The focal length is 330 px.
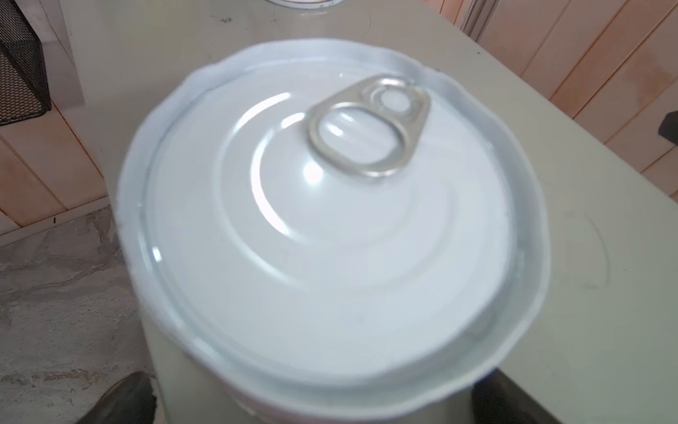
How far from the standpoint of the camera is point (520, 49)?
69.1 centimetres

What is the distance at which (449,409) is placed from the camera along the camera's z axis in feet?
0.330

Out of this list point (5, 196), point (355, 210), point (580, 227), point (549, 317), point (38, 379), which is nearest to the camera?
point (355, 210)

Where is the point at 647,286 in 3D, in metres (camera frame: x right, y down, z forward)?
(0.113, 0.025, 0.132)

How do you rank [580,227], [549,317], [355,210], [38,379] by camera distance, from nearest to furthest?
1. [355,210]
2. [549,317]
3. [580,227]
4. [38,379]

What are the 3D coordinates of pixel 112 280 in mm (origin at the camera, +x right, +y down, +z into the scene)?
(-320, 89, 439)

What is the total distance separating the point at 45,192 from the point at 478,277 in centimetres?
61.7

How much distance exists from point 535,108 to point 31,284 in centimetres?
59.9

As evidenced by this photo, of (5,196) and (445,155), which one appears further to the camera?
(5,196)

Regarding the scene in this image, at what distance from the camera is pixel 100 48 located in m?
0.159

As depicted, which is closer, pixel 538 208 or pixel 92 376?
pixel 538 208

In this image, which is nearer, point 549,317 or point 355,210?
point 355,210

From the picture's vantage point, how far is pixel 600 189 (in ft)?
0.506

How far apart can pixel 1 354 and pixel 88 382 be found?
0.119 metres

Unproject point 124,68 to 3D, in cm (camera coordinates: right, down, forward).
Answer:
(-10.9, -6.8, 15.4)

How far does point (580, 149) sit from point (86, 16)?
0.885ft

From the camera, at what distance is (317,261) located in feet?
0.206

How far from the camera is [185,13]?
183 mm

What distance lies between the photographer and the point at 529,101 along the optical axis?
0.593ft

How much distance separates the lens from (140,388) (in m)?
0.085

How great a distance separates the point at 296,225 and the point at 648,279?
0.143 metres

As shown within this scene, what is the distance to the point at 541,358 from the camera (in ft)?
0.368

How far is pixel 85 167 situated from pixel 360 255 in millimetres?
570
